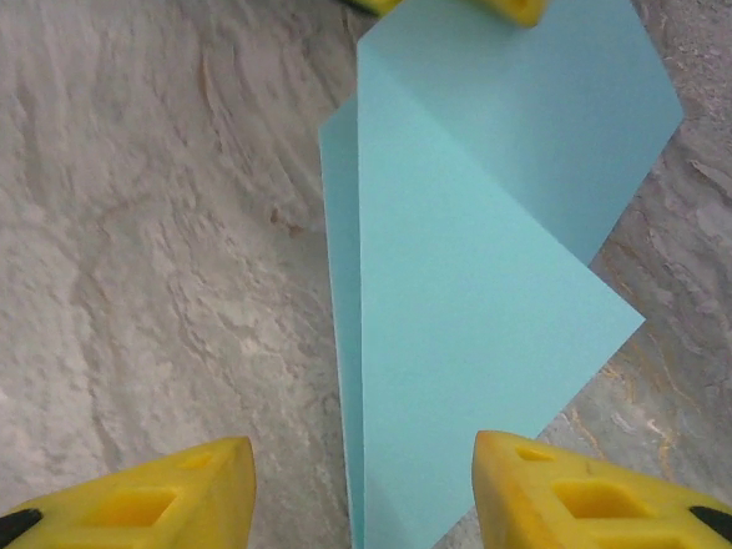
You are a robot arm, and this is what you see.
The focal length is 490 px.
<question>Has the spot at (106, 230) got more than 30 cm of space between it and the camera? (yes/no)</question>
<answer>No</answer>
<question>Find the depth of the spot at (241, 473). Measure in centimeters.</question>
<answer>I'd estimate 8.4 cm.</answer>
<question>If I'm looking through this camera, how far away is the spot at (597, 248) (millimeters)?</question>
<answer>160 mm, roughly.</answer>
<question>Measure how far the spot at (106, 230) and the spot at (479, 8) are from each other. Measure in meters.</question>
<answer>0.123 m</answer>
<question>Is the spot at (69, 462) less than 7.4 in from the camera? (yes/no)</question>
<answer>Yes</answer>
